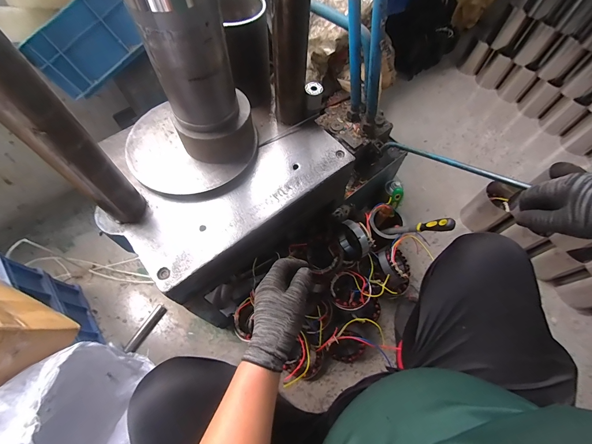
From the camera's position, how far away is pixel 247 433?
0.327 meters

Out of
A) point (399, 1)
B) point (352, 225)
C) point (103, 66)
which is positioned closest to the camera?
point (103, 66)

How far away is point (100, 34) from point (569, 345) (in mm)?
1469

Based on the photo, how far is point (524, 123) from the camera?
1.307m

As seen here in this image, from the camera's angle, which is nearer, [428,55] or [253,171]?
[253,171]

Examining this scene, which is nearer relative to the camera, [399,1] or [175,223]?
[175,223]

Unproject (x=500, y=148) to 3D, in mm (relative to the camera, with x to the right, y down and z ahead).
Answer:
(872, -314, 1214)

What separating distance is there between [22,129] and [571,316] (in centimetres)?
139.3

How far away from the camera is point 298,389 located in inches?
30.96

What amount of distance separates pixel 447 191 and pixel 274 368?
1.042 m

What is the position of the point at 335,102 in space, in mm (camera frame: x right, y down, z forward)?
(114, -343, 821)

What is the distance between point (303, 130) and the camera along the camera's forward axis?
2.120 feet

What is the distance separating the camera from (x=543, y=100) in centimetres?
125.8

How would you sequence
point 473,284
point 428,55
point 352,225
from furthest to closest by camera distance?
point 428,55 > point 352,225 > point 473,284

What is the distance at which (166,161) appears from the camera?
1.888 ft

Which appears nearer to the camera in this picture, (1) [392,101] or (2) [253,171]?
(2) [253,171]

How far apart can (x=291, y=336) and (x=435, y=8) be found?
1.565 m

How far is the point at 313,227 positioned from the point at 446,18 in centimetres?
129.7

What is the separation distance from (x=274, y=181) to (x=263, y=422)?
15.88 inches

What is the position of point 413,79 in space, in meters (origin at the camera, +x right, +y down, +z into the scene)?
(0.589, -0.715, 1.425)

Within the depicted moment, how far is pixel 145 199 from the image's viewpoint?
0.550 meters

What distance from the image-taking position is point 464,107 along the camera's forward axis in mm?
1338

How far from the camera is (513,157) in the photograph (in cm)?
120.6
